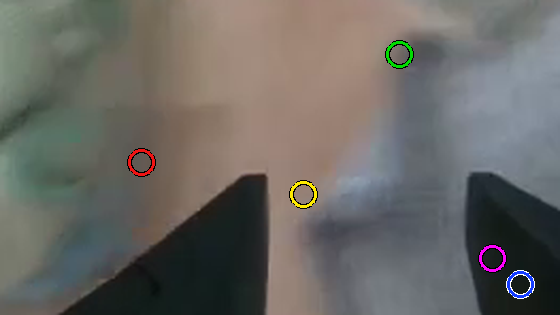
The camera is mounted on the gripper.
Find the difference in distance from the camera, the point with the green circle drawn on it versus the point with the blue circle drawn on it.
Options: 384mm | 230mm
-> 230mm
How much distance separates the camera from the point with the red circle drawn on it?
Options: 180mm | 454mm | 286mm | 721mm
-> 286mm
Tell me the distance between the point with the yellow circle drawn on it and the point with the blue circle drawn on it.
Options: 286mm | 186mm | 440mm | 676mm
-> 186mm
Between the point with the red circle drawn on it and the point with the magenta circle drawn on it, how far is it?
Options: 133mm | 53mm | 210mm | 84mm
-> 210mm
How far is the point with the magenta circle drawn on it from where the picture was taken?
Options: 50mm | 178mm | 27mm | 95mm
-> 95mm
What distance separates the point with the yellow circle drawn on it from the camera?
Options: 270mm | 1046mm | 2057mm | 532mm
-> 270mm
